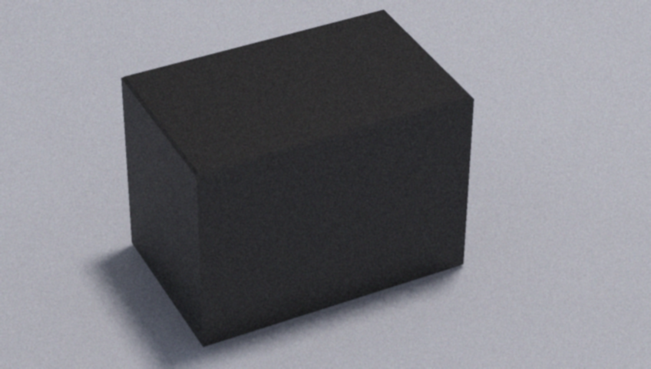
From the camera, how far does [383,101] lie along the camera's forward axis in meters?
0.498

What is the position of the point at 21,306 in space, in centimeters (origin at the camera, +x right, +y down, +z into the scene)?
(-8.1, 3.2, 51.9)

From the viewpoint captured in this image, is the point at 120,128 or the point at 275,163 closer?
the point at 275,163

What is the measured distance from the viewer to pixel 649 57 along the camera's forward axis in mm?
621

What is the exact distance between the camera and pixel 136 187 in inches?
20.54

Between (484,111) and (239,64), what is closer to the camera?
(239,64)

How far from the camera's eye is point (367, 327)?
0.513 metres

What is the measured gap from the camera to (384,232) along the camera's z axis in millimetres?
513

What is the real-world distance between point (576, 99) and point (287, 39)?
119 millimetres

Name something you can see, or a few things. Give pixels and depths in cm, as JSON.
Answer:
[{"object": "box", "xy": [296, 173], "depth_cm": 48.7}]

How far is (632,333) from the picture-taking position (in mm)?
512

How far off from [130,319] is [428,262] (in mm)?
82

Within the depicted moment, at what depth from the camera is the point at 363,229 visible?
50.8cm

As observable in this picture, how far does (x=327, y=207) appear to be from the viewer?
0.498 m

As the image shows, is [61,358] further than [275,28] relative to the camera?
No

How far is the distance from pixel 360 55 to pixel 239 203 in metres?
0.059

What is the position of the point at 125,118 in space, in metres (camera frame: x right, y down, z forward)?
(-0.053, -0.018, 0.514)

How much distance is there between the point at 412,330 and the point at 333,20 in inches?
6.16
